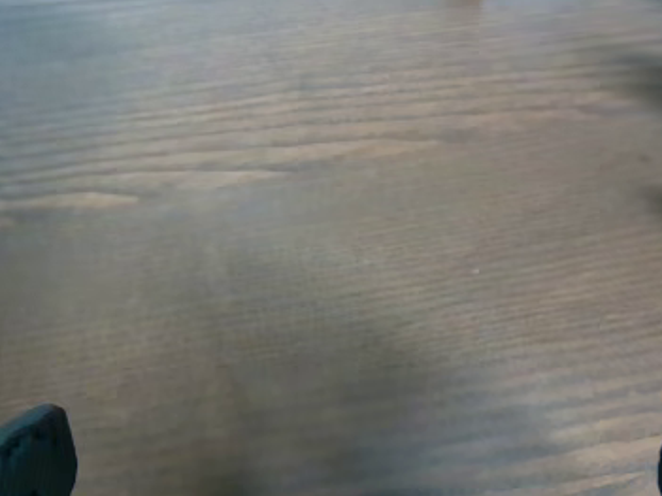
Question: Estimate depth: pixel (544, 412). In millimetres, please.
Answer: 223 mm

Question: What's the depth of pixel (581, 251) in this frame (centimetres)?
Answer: 26.9 cm

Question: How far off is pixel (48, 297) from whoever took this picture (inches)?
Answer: 10.6 in

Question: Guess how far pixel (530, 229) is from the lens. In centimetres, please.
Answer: 27.9 cm

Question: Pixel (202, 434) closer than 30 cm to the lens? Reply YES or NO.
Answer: YES

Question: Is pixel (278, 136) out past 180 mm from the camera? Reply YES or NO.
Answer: YES

